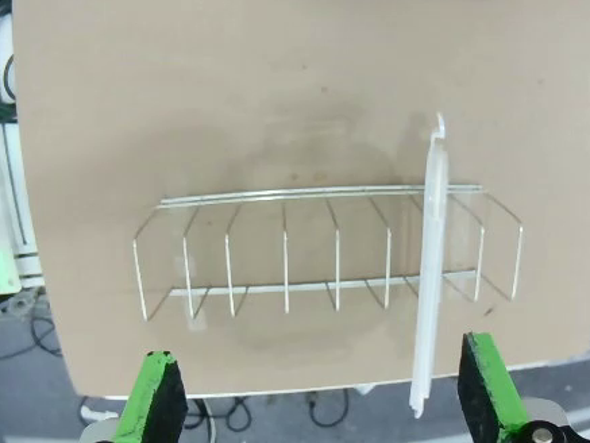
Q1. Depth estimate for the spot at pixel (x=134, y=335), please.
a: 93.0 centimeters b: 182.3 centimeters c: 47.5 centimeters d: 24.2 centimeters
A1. c

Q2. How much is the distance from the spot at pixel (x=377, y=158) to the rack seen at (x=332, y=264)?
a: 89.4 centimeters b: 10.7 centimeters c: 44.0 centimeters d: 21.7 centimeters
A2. b

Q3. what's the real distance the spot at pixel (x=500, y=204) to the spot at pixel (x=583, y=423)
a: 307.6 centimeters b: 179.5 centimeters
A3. b

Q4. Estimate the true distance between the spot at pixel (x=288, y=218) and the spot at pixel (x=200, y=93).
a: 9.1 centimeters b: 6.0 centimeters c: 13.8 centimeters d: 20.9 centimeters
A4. c

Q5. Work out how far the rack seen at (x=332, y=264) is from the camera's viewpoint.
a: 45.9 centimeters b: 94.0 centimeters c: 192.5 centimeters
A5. a

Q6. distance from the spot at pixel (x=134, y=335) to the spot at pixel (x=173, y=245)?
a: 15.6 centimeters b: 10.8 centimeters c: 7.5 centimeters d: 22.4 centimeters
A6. b

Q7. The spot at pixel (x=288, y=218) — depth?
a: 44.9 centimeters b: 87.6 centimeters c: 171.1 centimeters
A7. a

